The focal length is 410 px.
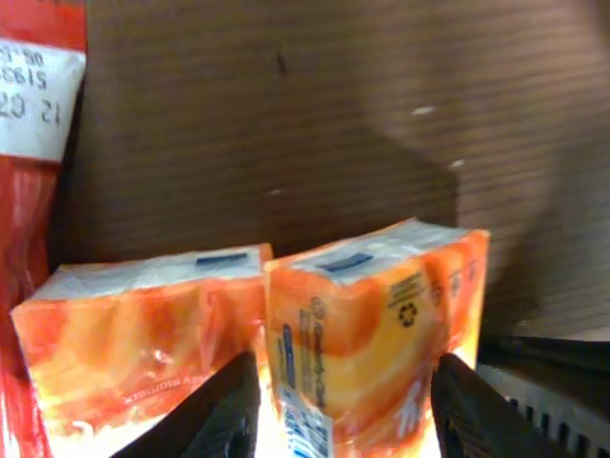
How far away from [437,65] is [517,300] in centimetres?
7.7

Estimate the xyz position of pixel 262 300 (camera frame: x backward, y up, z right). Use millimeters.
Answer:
(-90, -16, -9)

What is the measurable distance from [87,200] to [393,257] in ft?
0.25

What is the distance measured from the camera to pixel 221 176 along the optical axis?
108 mm

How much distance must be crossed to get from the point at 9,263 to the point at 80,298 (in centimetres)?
1.5

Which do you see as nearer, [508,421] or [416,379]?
[508,421]

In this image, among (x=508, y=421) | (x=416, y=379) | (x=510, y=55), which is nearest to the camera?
(x=508, y=421)

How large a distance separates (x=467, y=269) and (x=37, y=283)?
95 mm

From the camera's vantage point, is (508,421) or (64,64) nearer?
(508,421)

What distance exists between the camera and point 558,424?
0.330ft

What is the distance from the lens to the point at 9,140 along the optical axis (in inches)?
3.38

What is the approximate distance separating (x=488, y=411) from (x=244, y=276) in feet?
0.18

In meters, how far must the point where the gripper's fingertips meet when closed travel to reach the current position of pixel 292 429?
0.01

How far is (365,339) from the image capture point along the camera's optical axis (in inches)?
2.92

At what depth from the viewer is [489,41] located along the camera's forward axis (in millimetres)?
104

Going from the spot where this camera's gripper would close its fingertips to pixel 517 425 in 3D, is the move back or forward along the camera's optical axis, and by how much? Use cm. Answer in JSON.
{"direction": "back", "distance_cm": 3.5}

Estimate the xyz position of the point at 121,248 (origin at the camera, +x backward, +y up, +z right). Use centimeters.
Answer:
(-11.0, -0.5, -4.7)

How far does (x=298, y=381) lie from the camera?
84 millimetres

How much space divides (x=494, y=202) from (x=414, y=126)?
1.33 inches

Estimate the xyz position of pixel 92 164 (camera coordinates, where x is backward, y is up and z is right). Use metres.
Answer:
(-0.104, 0.015, -0.051)

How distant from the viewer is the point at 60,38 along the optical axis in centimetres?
9.4

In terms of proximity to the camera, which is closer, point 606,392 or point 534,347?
point 606,392

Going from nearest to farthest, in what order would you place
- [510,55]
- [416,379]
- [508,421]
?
1. [508,421]
2. [416,379]
3. [510,55]

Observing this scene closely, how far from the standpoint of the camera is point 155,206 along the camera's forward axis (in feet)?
0.36

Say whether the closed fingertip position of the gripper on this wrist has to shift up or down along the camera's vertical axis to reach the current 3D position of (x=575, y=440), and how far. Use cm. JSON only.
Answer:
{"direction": "down", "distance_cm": 2.1}

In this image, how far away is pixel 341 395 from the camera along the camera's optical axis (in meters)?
0.08

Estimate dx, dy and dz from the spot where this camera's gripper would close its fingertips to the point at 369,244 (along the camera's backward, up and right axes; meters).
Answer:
(-0.001, 0.030, 0.007)
